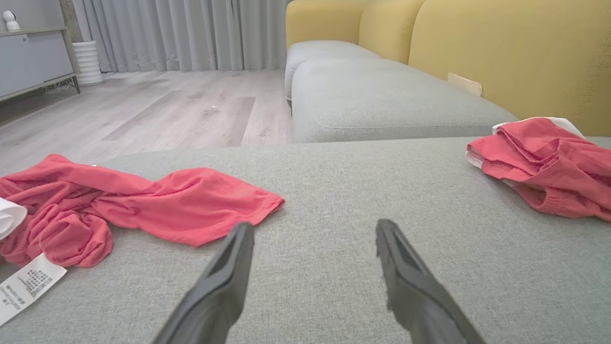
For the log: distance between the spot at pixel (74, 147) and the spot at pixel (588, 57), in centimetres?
199.6 centimetres
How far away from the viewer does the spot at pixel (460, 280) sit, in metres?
0.239 metres
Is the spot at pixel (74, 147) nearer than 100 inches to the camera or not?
yep
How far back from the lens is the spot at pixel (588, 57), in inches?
26.2 inches
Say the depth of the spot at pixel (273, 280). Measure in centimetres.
24.3 centimetres
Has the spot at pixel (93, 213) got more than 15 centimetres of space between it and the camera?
yep
